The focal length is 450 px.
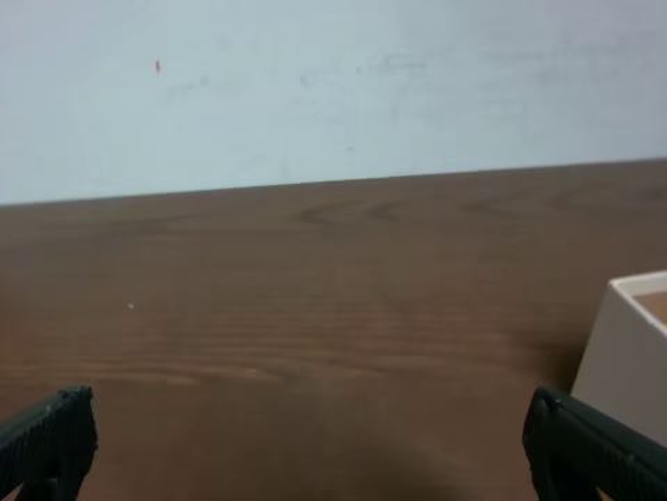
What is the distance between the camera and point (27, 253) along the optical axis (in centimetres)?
49.7

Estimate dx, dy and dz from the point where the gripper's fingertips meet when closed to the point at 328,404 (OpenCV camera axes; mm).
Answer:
(3, 69, 206)

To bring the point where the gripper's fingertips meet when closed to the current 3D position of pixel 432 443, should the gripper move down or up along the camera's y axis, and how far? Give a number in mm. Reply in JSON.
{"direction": "down", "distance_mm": 82}

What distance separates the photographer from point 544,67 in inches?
21.54

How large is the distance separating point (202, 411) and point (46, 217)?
1.413 ft

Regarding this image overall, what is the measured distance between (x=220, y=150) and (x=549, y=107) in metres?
0.418

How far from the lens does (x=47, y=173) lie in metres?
0.599

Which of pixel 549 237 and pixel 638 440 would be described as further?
pixel 549 237

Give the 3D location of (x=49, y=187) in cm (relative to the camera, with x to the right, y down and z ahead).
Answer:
(-40.2, -8.9, 61.0)

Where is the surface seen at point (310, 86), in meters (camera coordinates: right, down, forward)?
(-0.029, -0.199, 0.550)

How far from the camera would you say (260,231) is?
1.662 feet

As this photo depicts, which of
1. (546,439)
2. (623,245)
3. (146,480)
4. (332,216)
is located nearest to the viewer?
(546,439)

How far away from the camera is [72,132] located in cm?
57.1

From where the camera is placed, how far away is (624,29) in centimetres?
53.0

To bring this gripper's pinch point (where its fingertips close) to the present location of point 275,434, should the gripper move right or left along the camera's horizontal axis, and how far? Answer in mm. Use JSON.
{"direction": "left", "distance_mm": 29}

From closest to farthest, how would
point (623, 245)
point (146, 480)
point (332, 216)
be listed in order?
point (146, 480), point (623, 245), point (332, 216)

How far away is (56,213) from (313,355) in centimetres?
45.5

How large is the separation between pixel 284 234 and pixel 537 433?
1.372 ft

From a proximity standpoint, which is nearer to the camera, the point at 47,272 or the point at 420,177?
the point at 47,272

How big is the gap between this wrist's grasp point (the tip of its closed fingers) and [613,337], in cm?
20.2

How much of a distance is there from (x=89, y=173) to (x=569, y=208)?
605 mm

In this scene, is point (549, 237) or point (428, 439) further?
point (549, 237)

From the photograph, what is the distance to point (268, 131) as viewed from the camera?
0.577 metres

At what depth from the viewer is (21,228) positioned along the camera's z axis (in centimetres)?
55.1

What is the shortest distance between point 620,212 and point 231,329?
1.400 feet

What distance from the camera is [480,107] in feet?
1.867

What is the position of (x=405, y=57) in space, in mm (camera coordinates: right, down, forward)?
(83, -226, 536)
